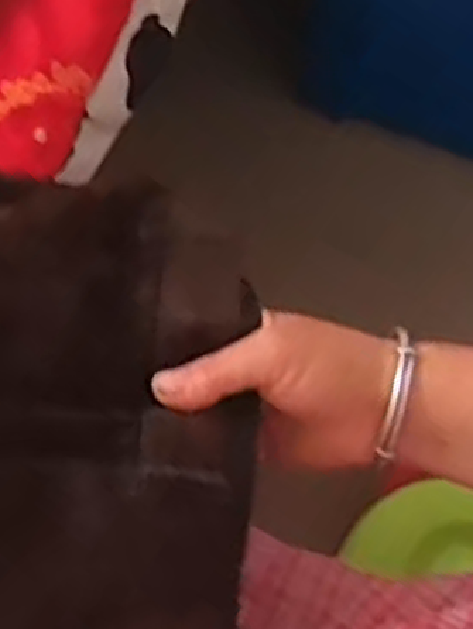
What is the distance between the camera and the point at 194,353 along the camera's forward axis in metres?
0.465

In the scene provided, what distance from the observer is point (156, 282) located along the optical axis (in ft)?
1.575

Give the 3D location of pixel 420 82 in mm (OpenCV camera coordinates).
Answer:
(252, -318, 1361)

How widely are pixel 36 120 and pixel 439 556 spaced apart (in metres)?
0.389

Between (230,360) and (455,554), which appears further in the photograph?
(455,554)

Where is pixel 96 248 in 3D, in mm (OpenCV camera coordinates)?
(-68, -32, 483)

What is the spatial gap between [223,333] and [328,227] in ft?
3.387

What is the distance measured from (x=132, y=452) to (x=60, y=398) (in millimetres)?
38

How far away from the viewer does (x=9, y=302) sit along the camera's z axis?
0.446 metres

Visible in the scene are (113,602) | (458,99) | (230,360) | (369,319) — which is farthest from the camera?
(369,319)

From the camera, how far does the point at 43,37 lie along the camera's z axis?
2.037ft

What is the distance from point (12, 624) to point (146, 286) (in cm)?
15.8

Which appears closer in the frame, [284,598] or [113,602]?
[113,602]

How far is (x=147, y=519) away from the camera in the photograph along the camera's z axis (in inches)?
16.77

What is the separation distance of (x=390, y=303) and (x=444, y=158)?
0.267 metres

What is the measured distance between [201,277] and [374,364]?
0.307 feet

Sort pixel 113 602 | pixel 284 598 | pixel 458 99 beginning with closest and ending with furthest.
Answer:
pixel 113 602
pixel 284 598
pixel 458 99

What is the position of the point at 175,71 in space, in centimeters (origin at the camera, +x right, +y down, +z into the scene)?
(-8.5, -34.6, 138.4)

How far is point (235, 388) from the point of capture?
0.456 metres

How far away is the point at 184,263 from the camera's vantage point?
0.495m

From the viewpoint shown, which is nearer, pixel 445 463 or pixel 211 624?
pixel 211 624

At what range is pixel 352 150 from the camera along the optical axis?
4.527 ft

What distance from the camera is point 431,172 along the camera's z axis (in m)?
1.345
